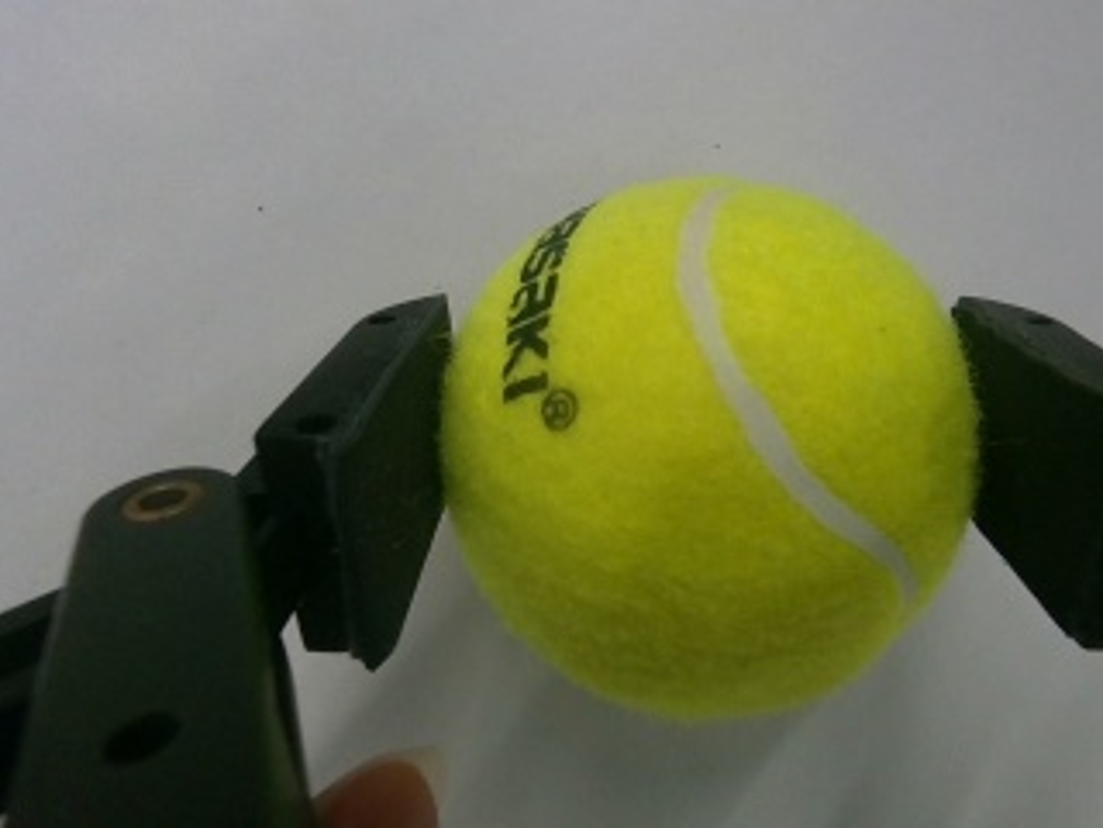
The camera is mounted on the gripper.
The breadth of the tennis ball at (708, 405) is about 5.6 centimetres.
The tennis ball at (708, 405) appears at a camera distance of 6.0 centimetres.
